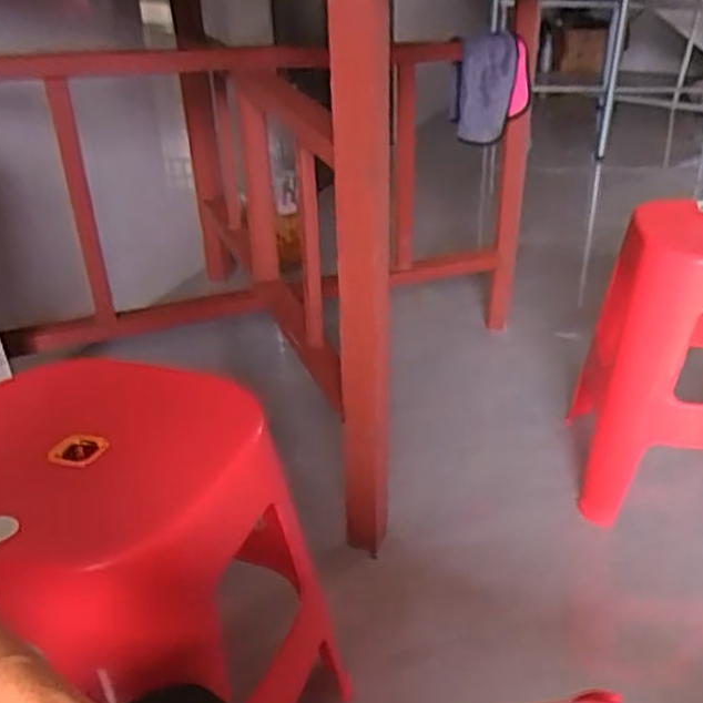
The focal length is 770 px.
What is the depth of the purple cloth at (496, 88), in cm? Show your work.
Edges: (495, 31), (488, 145)
Actual size ≈ 23.4 cm
Apparent size = √((495 − 488)² + (145 − 31)²) = 114 px
Distance from the camera = focal length × actual size ÷ apparent size = 770 × 23.4 ÷ 114 = 158.1 cm
